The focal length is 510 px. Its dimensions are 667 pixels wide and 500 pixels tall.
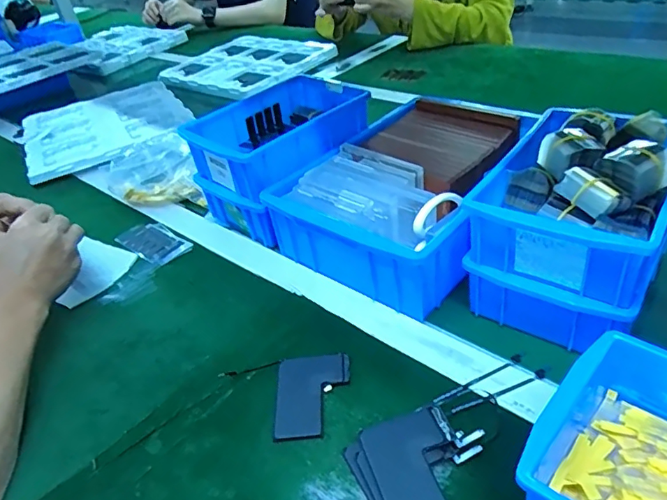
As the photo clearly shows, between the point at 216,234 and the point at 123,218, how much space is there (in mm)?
190

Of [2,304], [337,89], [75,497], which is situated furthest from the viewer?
[337,89]

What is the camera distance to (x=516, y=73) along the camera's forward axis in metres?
0.93

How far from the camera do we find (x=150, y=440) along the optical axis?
1.292ft

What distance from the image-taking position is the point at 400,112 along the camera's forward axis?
0.65 m

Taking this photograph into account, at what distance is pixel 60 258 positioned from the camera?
0.49m

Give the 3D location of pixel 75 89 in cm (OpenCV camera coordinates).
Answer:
(-69.1, -43.2, 135.9)

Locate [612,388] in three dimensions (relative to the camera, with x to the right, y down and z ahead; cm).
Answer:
(20.0, 9.9, 36.4)

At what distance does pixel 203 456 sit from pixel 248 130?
0.42 m

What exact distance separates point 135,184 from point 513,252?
51.4 centimetres

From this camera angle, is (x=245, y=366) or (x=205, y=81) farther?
(x=205, y=81)

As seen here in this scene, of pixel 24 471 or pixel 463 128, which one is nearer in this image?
pixel 24 471

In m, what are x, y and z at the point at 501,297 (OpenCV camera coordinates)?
(0.141, 0.040, 0.425)

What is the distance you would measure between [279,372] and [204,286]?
151 millimetres

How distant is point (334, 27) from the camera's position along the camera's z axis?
128.0cm

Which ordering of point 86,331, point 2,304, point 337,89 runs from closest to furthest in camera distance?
point 2,304, point 86,331, point 337,89

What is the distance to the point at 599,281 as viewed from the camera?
1.171ft

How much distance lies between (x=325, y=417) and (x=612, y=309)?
0.23 m

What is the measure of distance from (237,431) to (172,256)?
27.7 centimetres

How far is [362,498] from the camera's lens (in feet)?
1.11

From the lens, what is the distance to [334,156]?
0.57 meters

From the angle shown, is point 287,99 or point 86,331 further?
point 287,99

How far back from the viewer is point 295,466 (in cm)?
36.4
